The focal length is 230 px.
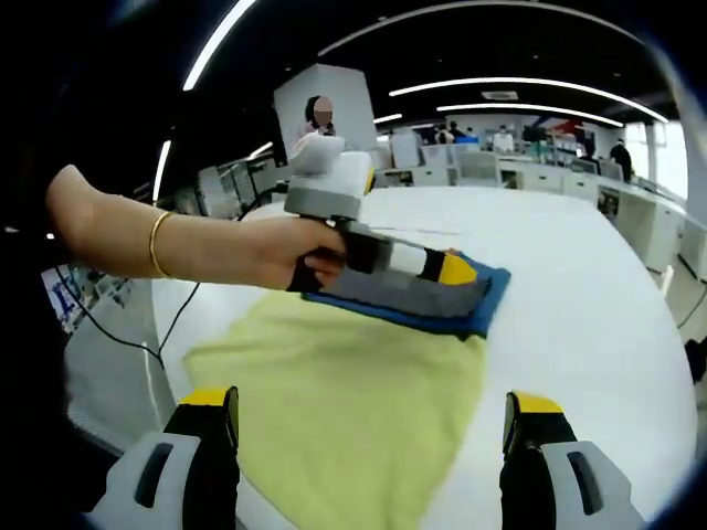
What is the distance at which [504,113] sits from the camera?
12.861 feet

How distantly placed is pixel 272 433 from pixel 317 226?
19.0 centimetres

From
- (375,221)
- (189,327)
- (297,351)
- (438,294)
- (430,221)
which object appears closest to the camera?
(297,351)

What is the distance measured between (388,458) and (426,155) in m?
2.83

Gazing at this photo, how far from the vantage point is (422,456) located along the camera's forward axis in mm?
138

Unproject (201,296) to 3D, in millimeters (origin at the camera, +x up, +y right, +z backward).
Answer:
(-30, -405, -474)

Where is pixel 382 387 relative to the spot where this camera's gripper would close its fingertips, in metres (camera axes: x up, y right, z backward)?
(-0.040, 0.004, -0.076)

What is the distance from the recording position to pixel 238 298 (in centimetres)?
42.0

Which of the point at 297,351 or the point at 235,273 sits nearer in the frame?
the point at 235,273

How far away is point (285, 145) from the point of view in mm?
3212

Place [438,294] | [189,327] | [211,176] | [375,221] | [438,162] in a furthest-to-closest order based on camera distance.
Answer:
[211,176] → [438,162] → [375,221] → [189,327] → [438,294]

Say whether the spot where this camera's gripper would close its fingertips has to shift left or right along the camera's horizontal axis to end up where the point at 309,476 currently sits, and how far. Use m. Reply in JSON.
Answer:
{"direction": "left", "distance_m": 0.056}

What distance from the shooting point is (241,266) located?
17.2 cm

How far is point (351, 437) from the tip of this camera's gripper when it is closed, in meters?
0.08

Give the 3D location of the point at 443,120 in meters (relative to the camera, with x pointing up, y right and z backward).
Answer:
(4.069, 1.910, -4.580)

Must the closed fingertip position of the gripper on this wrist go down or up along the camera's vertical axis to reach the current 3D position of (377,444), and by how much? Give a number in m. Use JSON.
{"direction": "down", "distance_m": 0.072}

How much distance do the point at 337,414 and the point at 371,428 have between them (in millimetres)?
35

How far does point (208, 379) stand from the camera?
240 millimetres

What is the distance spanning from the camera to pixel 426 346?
0.24 metres

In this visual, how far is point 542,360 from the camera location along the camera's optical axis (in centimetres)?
17.9

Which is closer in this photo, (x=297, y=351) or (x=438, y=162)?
(x=297, y=351)

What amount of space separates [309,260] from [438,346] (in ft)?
0.50

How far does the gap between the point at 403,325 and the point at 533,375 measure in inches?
6.21

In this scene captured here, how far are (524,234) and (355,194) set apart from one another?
17.23 inches

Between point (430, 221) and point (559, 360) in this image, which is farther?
point (430, 221)

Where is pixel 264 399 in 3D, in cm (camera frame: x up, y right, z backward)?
(-12.1, -10.7, -21.0)

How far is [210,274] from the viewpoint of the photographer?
6.66 inches
